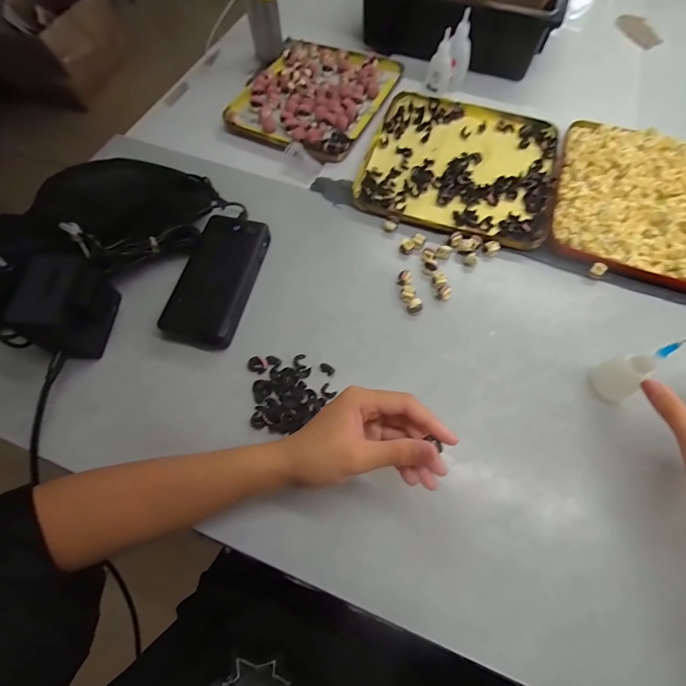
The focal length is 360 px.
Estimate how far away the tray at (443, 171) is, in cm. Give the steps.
Edge pixels: (370, 146), (554, 193)
Physical span ~ 25.6 cm
Span in pixels = sqrt((554 - 370)**2 + (193 - 146)**2) = 190 px
Distance from the camera = focal length * physical span / span in pixels = 360 * 25.6 / 190 = 48.5 cm
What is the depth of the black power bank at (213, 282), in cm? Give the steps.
Edge pixels: (240, 218), (189, 345)
Physical span ~ 15.1 cm
Span in pixels = sqrt((240 - 189)**2 + (345 - 218)**2) = 137 px
Distance from the camera = focal length * physical span / span in pixels = 360 * 15.1 / 137 = 39.7 cm
